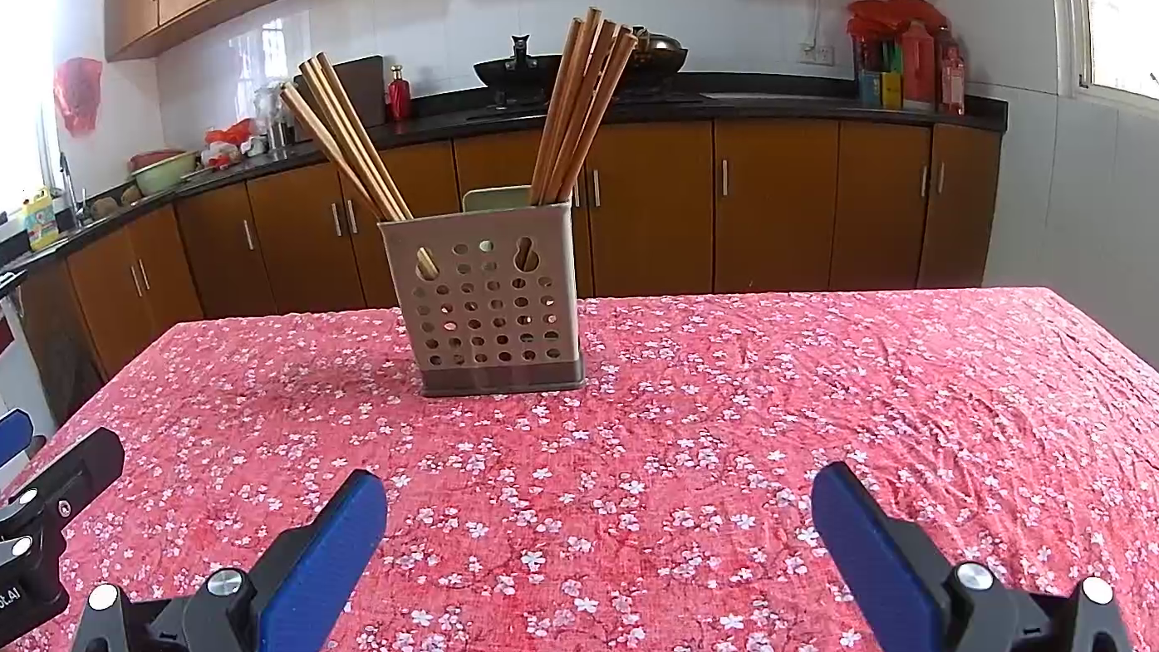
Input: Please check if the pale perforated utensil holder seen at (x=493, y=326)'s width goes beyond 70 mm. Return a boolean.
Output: true
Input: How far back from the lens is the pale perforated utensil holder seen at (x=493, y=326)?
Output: Around 14.4 in.
